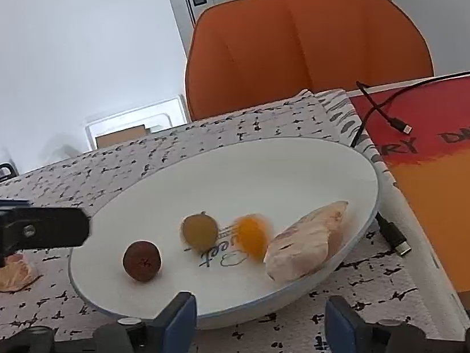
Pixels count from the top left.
Prompt: Measured against the white plate seen at x=281, y=178, does the peeled segment sit left or right in the frame?
Response: left

Prompt: which way does the dark red fruit seen at x=142, y=261 need to move to get to the small orange kumquat? left or right?
Response: right

Prompt: To bring the peeled segment to the chicken breast, is the motion to the right or to the left in the image?
Response: right

Prompt: The yellow-brown fruit seen at x=199, y=230 needs to end up where the small orange kumquat seen at x=251, y=235 is; how far left/right, up/down and forward/back should it go by the camera's axes? (in millimetres) Use signs: + is left and up and forward.
Response: -35, -2, -22

Prompt: From what you can see, is the yellow-brown fruit seen at x=199, y=230 narrow enough to fit between fingers opened to 10mm?
Response: No

Prompt: Does the white plate seen at x=281, y=178 lie closer to the camera than the chicken breast, or farther from it?
Response: farther

Prompt: Which way, up or down in the image, would the small orange kumquat have to slide to end up at the white plate seen at x=281, y=178?
Response: up

